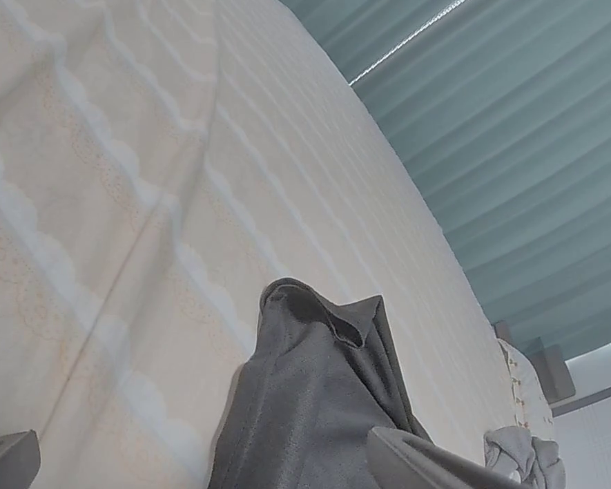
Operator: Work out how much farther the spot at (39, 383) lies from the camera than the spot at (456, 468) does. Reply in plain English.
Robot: Just about 2.5 centimetres.
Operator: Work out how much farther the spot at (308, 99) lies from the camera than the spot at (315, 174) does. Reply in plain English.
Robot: Just about 17.0 centimetres.
